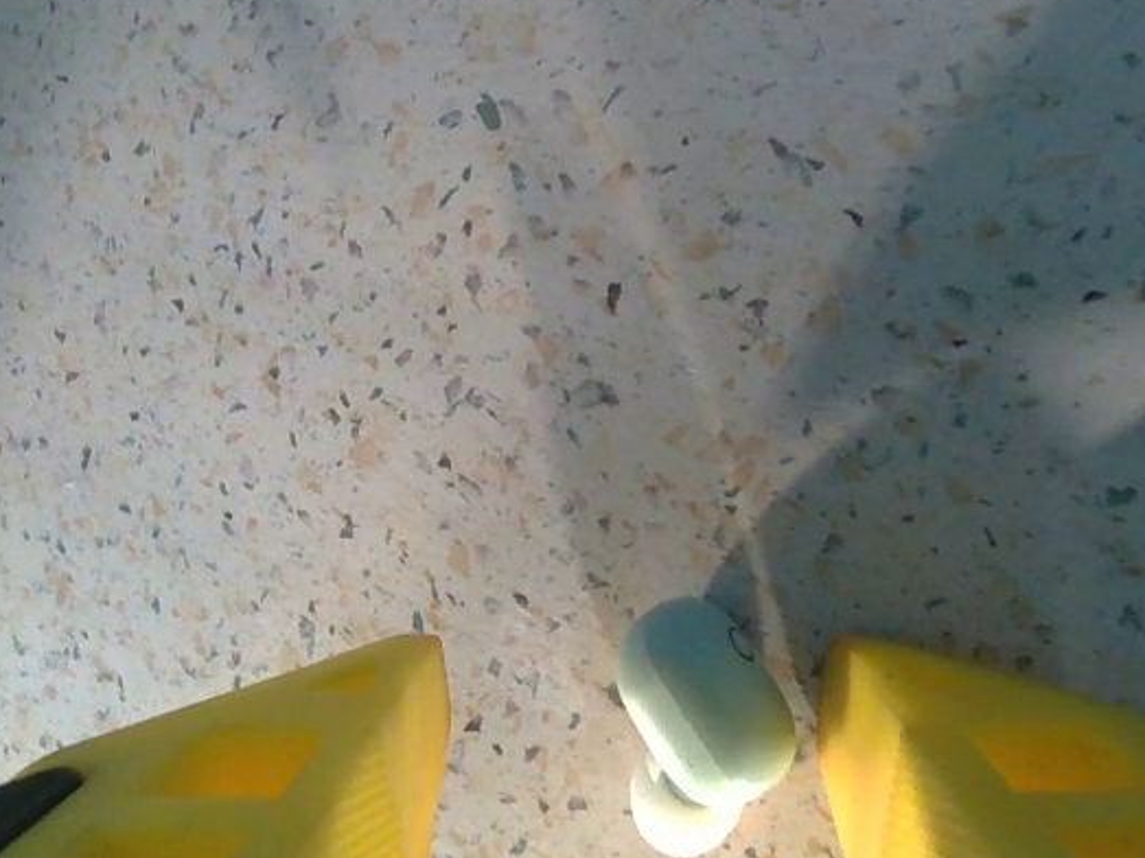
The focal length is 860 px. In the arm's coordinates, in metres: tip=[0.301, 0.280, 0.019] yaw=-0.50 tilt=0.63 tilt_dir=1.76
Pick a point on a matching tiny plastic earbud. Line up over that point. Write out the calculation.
Matching tiny plastic earbud: at (703, 703)
Where the gripper would land: (635, 679)
Gap right in the image ≈ 0.009 m
Gap up in the image ≈ -0.001 m
Image right, in the arm's axes = (cos(yaw), sin(yaw)) = (cos(-0.50), sin(-0.50)) = (0.878, -0.479)
Image up, in the arm's axes = (-sin(yaw), cos(yaw)) = (0.479, 0.878)
Move = gap right × image right + gap up × image up = 0.009 × (0.878, -0.479) + (-0.001) × (0.479, 0.878) = (0.007, -0.005) m
Goal = tip + move = (0.301, 0.280) + (0.007, -0.005) = (0.308, 0.275) m
Length of the move = √(0.007² + (-0.005)²) = 0.009 m
Lined up already (within 0.02 m)? 0.009 < 0.02, so yes
